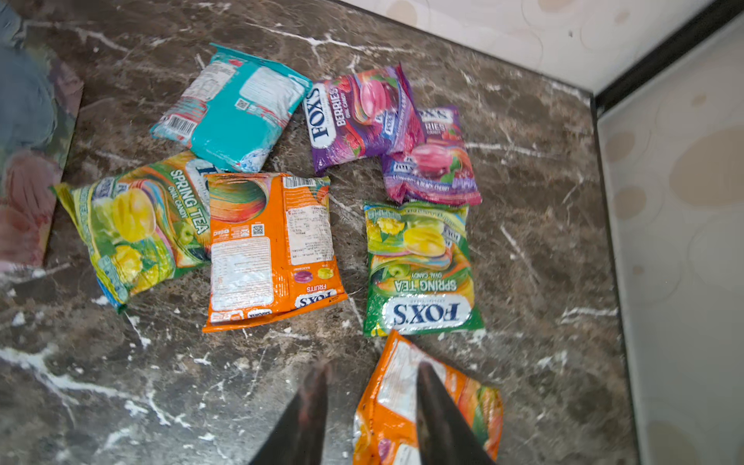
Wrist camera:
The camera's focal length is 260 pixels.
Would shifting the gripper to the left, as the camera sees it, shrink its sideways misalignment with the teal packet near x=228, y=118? Yes.
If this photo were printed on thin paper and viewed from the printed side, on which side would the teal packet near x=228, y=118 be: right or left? Left.
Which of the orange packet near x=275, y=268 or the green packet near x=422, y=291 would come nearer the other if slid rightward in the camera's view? The orange packet.
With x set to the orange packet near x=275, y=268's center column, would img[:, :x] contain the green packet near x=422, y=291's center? No.
